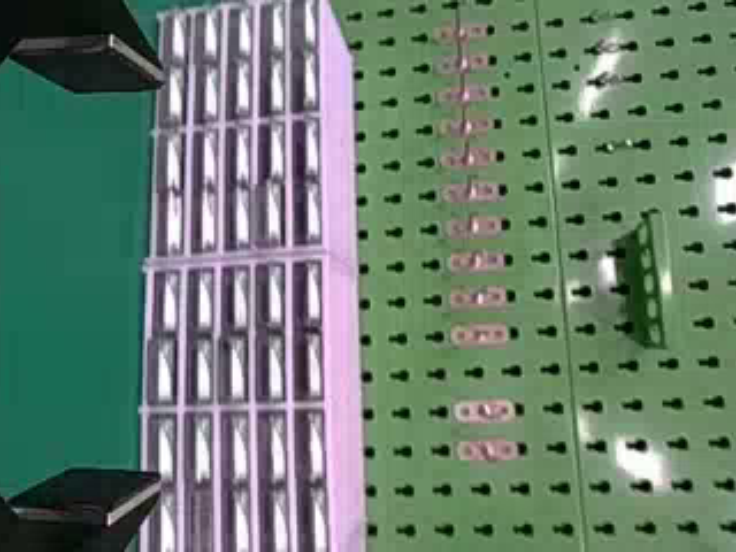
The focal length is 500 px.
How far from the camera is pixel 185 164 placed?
609mm

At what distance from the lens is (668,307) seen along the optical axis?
1.800ft

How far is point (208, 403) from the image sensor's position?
55.4 cm

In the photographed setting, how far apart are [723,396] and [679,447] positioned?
8.4cm

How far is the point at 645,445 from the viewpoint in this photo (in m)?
0.599

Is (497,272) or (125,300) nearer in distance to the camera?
(125,300)

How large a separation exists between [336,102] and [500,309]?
1.145 ft

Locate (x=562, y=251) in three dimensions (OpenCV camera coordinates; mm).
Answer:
(263, -33, 651)

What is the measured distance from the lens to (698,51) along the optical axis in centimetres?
65.7

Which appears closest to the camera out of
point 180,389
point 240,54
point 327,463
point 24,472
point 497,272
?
point 24,472

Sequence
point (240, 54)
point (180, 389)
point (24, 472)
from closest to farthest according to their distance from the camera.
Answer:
point (24, 472) → point (180, 389) → point (240, 54)

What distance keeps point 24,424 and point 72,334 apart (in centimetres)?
9.0

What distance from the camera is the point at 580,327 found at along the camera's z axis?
0.631 metres

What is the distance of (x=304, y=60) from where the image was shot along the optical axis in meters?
0.611

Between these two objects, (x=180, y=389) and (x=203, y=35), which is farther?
(x=203, y=35)

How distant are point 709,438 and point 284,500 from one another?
1.684ft

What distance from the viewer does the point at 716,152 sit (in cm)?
63.0

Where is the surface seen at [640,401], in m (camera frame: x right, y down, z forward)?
(0.348, 0.160, 0.603)

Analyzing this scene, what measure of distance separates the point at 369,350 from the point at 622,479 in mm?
362

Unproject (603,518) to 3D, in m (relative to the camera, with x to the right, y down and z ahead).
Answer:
(0.293, 0.302, 0.588)

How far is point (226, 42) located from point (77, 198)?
26.3 centimetres

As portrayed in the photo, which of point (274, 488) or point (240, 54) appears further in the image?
point (240, 54)

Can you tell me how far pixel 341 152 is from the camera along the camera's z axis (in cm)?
65.5
